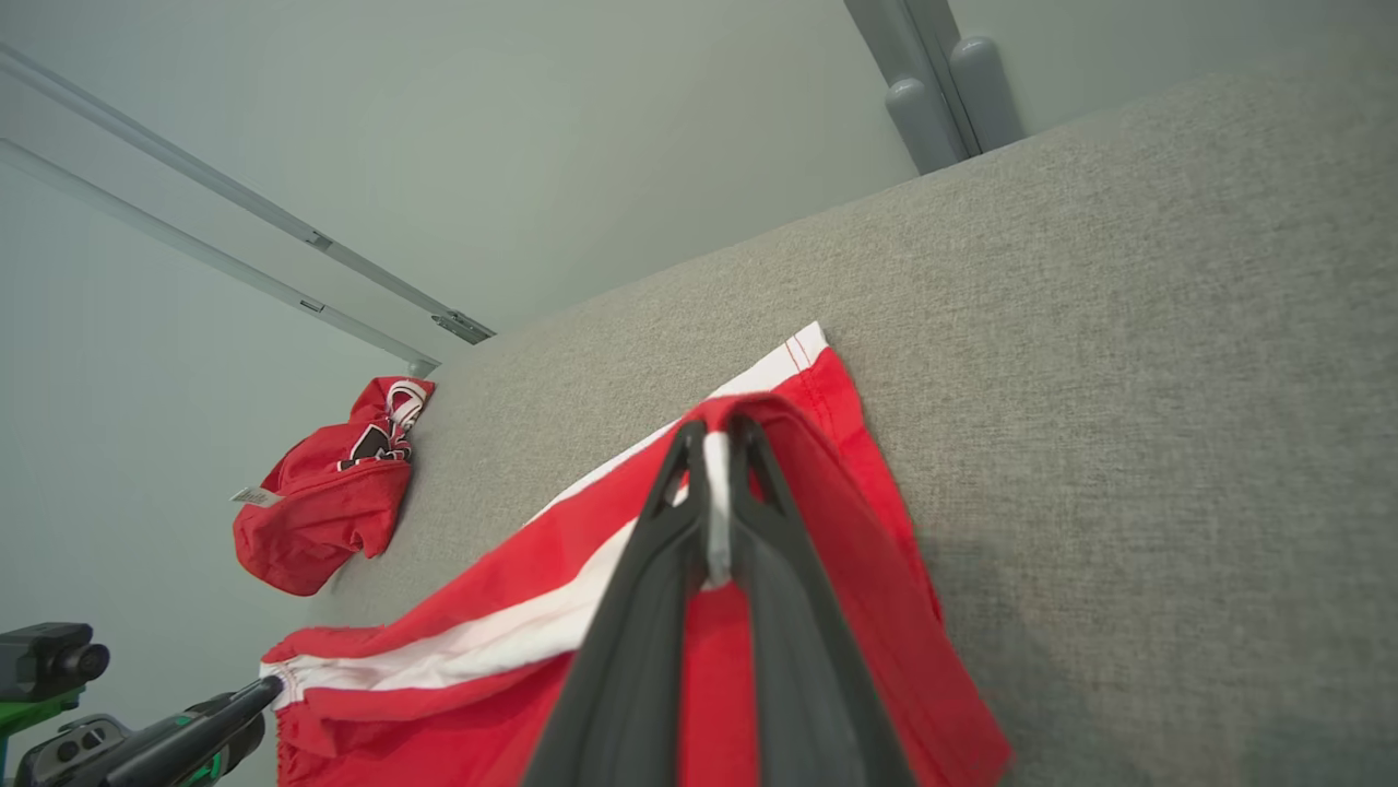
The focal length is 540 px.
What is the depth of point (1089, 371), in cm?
16.0
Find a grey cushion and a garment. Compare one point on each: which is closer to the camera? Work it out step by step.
Grey cushion: at (1104, 304), depth ≈ 16.6 cm
Garment: at (318, 517), depth ≈ 44.1 cm
Compare the depths: 16.6 < 44.1
Closer: grey cushion
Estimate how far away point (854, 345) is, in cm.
22.0
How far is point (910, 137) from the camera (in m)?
0.517
